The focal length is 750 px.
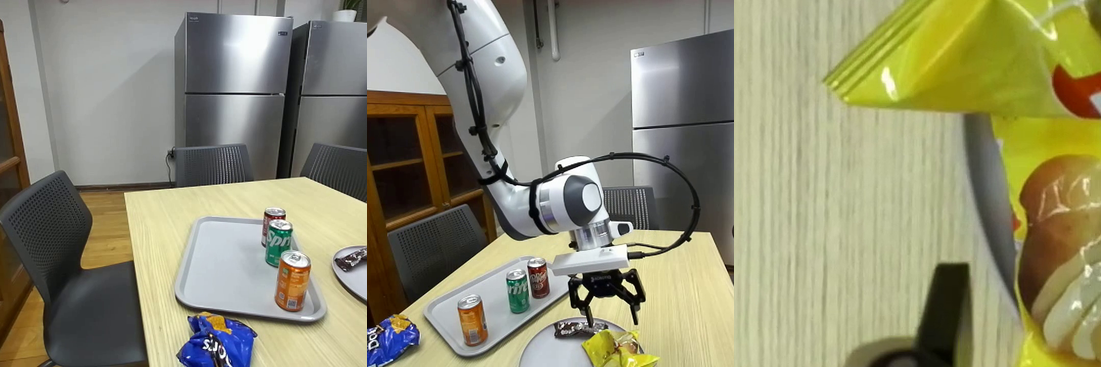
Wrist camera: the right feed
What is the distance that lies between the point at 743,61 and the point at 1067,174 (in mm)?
141

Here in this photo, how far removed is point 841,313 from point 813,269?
19 mm

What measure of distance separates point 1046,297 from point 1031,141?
0.145 ft

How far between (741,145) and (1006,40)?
143mm

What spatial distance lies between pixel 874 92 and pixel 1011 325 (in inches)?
4.00

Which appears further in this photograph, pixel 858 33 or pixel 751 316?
pixel 751 316

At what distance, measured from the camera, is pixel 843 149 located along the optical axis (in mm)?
275

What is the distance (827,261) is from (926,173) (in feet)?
0.170

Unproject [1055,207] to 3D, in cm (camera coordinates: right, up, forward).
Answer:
(3.8, -0.6, 20.3)

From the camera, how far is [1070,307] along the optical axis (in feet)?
0.658

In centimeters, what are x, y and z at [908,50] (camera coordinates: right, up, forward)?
(-0.2, 3.3, 19.1)

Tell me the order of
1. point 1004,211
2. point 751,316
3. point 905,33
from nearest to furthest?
point 905,33, point 1004,211, point 751,316

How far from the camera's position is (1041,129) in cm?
20.5

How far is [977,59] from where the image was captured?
0.602ft

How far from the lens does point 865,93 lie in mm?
199

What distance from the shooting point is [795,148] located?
28.3 centimetres

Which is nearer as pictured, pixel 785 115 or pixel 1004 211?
pixel 1004 211

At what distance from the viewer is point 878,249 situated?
275 millimetres

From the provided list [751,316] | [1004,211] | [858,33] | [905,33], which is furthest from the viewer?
[751,316]

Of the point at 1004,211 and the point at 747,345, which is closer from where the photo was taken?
the point at 1004,211

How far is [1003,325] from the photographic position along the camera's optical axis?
25.6cm

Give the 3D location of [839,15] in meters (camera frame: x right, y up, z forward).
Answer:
(-0.026, 0.059, 0.271)

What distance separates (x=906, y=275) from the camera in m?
0.272
